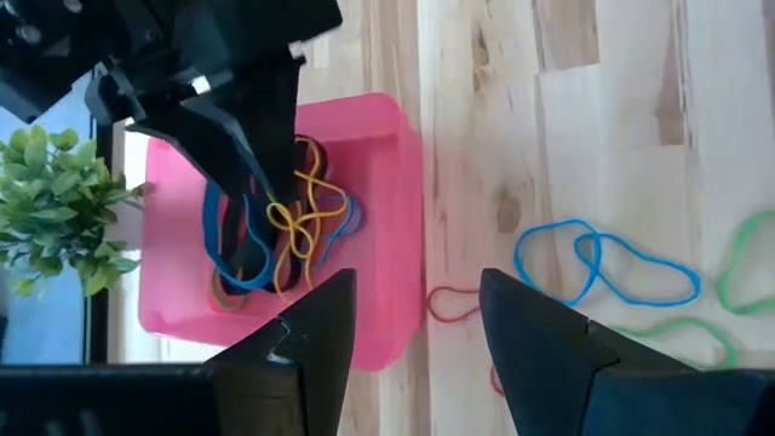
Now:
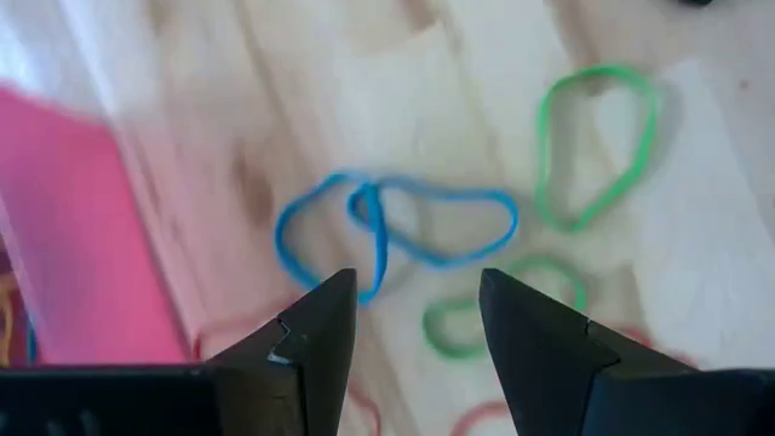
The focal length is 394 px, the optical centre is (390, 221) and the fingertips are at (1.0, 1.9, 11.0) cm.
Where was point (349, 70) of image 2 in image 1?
[605, 156]
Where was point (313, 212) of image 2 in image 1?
[544, 237]
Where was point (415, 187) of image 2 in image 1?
[628, 246]
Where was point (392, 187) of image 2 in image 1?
[611, 241]
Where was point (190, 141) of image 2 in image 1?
[474, 165]
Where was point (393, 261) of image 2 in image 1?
[593, 288]
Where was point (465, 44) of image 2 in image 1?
[699, 164]
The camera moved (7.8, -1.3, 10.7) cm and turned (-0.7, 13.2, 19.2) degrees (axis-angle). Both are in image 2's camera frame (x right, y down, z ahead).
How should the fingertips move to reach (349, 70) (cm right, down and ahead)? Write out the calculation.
In image 1: (605, 156)
Lens distortion: small
Without the rotation = (605, 156) rotated by (0.7, -13.2, -19.2) degrees = (470, 109)
Disparity in x = 470 - 349 = 121 px
Pixels from centre = 470 - 390 = 80 px
Depth = (focal length * move right - pixels from centre * move ahead) / disparity = (394 * 7.8 - 80 * 10.7) / 121 = (3073.2 - 856) / 121 = 2217.2 / 121 = 18.3 cm
Right of the camera = (x - centre x) * depth / focal length = (349 - 390) * 18.3 / 394 = -1.9 cm
Down from the camera = (y - centre y) * depth / focal length = (70 - 221) * 18.3 / 394 = -7.0 cm
From the fingertips = (right, down, depth) - fingertips = (-1.9, -7.0, 18.3) - (1.0, 1.9, 11.0) = (-2.9, -8.9, 7.3) cm
Between the fingers? no
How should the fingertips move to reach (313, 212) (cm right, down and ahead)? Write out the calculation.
In image 1: (544, 237)
Lens distortion: small
Without the rotation = (544, 237) rotated by (0.7, -13.2, -19.2) degrees = (444, 197)
Disparity in x = 444 - 313 = 131 px
Pixels from centre = 444 - 390 = 54 px
Depth = (focal length * move right - pixels from centre * move ahead) / disparity = (394 * 7.8 - 54 * 10.7) / 131 = (3073.2 - 577.8) / 131 = 2495.4 / 131 = 19.0 cm
Right of the camera = (x - centre x) * depth / focal length = (313 - 390) * 19.0 / 394 = -3.7 cm
Down from the camera = (y - centre y) * depth / focal length = (212 - 221) * 19.0 / 394 = -0.4 cm
From the fingertips = (right, down, depth) - fingertips = (-3.7, -0.4, 19.0) - (1.0, 1.9, 11.0) = (-4.7, -2.3, 8.0) cm
Between the fingers? no
